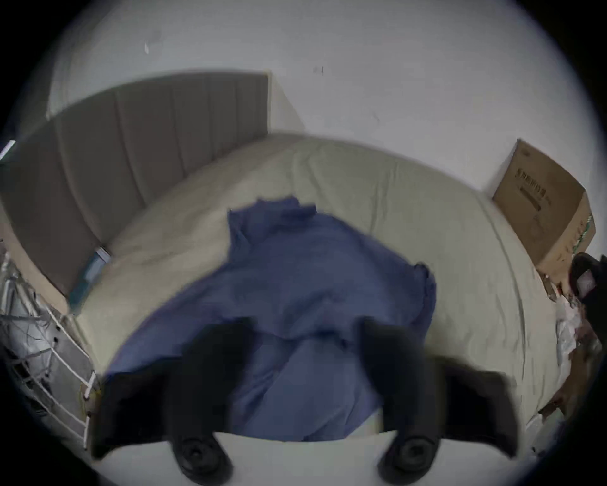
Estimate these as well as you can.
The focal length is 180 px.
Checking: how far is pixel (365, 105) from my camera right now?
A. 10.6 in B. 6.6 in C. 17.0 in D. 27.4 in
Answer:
D
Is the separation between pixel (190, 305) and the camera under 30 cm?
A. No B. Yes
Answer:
B
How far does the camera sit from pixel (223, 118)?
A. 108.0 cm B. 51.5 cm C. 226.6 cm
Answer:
B
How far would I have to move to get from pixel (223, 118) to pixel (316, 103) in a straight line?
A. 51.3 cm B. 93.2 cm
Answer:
A
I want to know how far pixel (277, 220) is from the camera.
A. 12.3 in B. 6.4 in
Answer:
A
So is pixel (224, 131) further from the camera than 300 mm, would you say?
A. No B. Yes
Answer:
B
